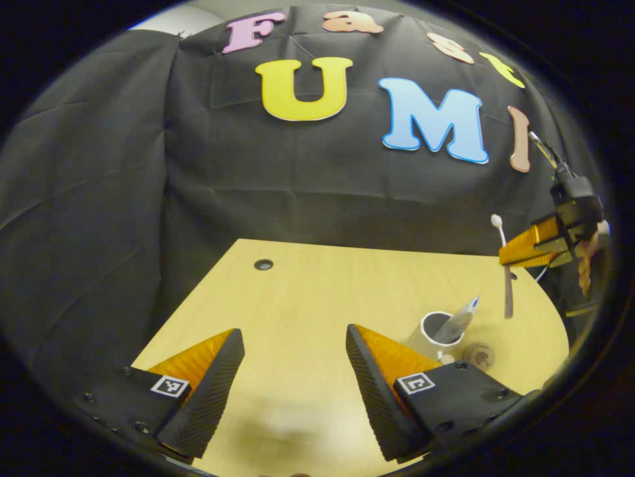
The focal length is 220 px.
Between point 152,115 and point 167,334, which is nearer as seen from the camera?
point 167,334

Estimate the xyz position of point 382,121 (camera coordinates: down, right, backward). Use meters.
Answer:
(-0.441, 0.231, -0.579)

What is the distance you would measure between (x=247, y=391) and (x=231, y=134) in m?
0.843

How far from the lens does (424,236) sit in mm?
729

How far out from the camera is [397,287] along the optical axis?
1.674ft

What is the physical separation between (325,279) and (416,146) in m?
0.584

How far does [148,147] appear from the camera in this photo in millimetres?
580

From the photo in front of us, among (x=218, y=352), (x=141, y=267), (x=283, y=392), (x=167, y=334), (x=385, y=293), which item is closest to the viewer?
(x=218, y=352)

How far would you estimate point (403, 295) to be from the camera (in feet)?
1.582

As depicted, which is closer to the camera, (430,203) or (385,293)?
(385,293)

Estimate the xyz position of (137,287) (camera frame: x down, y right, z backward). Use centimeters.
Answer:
(23.2, -72.8, -60.3)

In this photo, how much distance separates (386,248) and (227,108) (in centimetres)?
85.6

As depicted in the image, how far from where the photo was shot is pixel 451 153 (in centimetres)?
57.6

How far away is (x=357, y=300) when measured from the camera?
1.518ft

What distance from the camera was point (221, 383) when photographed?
0.256ft

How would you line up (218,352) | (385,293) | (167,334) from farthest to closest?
(385,293)
(167,334)
(218,352)

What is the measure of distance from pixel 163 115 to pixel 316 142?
0.731m

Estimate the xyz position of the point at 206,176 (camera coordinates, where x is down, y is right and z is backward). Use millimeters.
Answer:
(-282, -431, -712)

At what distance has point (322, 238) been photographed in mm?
780

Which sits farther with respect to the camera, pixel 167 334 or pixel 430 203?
pixel 430 203

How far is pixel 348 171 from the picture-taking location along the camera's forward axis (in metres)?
0.669

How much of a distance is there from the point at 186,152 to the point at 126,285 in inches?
26.18
